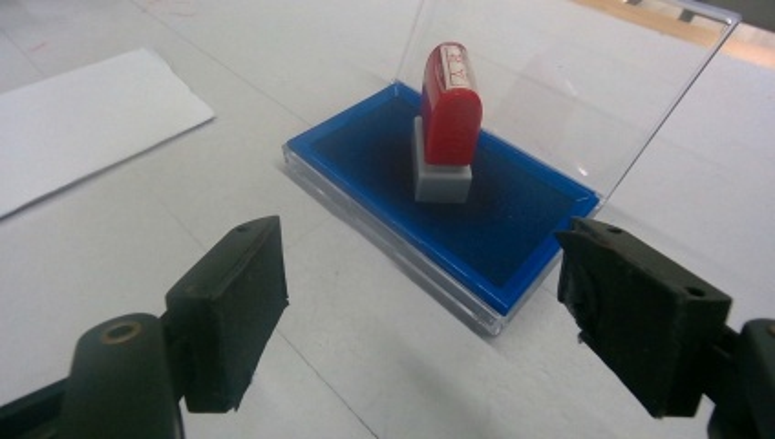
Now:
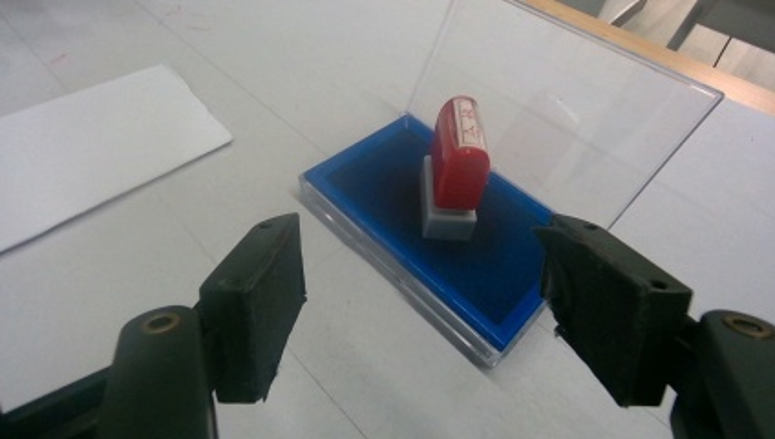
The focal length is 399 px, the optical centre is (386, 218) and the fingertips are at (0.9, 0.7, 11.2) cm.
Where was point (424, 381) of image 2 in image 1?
[421, 352]
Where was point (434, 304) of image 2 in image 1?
[430, 271]
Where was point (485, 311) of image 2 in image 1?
[486, 275]
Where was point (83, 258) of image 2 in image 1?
[53, 237]
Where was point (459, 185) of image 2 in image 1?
[449, 134]
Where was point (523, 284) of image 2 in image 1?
[526, 244]
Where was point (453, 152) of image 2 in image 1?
[440, 97]
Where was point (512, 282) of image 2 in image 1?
[514, 243]
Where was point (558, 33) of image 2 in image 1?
out of view
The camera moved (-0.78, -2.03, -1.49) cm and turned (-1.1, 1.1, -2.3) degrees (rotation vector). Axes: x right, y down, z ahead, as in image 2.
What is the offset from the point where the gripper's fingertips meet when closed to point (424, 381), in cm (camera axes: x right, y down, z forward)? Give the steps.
Match in image 1: (421, 352)
Lens distortion: small
Without the rotation = (421, 352) rotated by (1.1, -1.1, 2.3) degrees = (408, 344)
Parallax in y = 344 - 381 = -37 px
Pixels from centre = 344 - 218 = 126 px
Depth = (focal length * move down - pixels from centre * move ahead) / parallax = (399 * (-2.03) - 126 * (-1.49)) / (-37) = (-809.97 - (-187.74)) / (-37) = -622.23 / (-37) = 16.8 cm
Right of the camera = (x - centre x) * depth / focal length = (424 - 386) * 16.8 / 399 = 1.6 cm
Down from the camera = (y - centre y) * depth / focal length = (381 - 218) * 16.8 / 399 = 6.9 cm
Offset = (right, down, depth) - fingertips = (1.6, 6.9, 16.8) - (0.9, 0.7, 11.2) = (0.7, 6.2, 5.6) cm
Would the fingertips close on that exact spot? no
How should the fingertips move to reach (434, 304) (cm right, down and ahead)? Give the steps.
Match in image 1: (430, 271)
Lens distortion: small
Without the rotation = (430, 271) rotated by (1.1, -1.1, 2.3) degrees = (420, 265)
Parallax in y = 265 - 304 = -39 px
Pixels from centre = 265 - 218 = 47 px
Depth = (focal length * move down - pixels from centre * move ahead) / parallax = (399 * (-2.03) - 47 * (-1.49)) / (-39) = (-809.97 - (-70.03)) / (-39) = -739.94 / (-39) = 19.0 cm
Right of the camera = (x - centre x) * depth / focal length = (434 - 386) * 19.0 / 399 = 2.3 cm
Down from the camera = (y - centre y) * depth / focal length = (304 - 218) * 19.0 / 399 = 4.1 cm
Offset = (right, down, depth) - fingertips = (2.3, 4.1, 19.0) - (0.9, 0.7, 11.2) = (1.4, 3.4, 7.8) cm
Would the fingertips close on that exact spot? no
